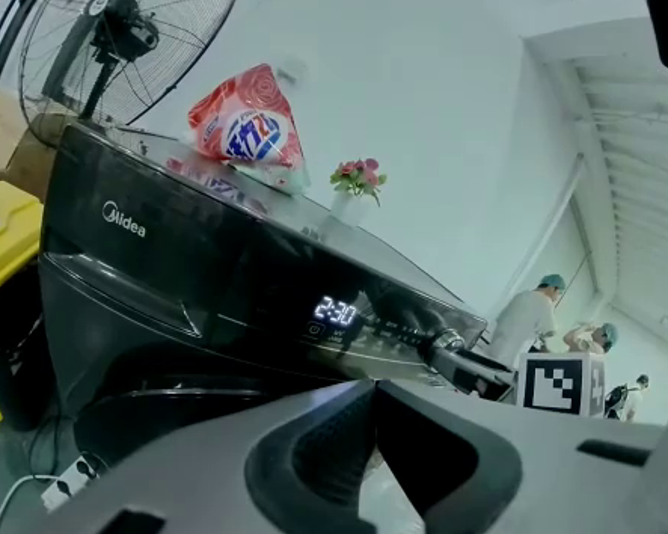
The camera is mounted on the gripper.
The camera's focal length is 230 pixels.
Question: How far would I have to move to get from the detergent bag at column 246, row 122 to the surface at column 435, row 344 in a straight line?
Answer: 17.5 in.

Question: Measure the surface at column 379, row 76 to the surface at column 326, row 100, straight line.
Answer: 9.8 in.

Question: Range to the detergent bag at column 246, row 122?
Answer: 13.1 in.

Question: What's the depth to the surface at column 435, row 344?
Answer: 10.9 in.

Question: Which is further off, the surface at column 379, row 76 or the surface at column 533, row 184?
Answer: The surface at column 533, row 184.

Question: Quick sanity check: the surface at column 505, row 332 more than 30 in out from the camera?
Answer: Yes.

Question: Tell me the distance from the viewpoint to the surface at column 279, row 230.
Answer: 7.1 in.

